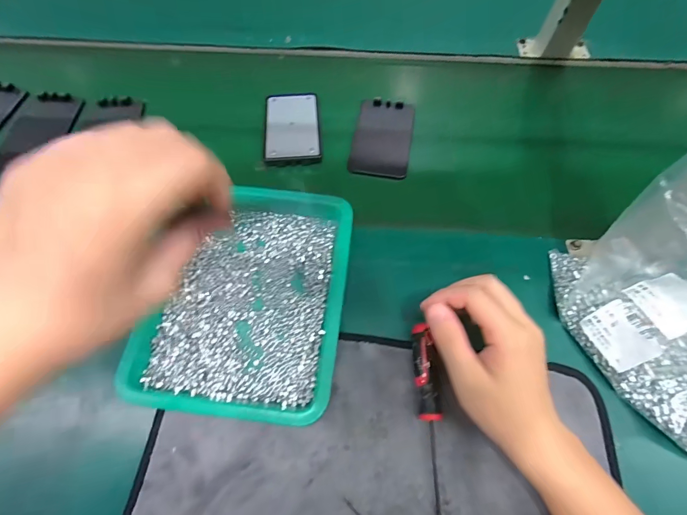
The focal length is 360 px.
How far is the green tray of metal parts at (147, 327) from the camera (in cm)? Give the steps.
Endpoints: (250, 187), (221, 416)
Actual size ≈ 22.2 cm
Apparent size = √((250 - 221)² + (416 - 187)²) = 231 px
Depth = focal length × actual size / apparent size = 360 × 22.2 / 231 = 34.6 cm
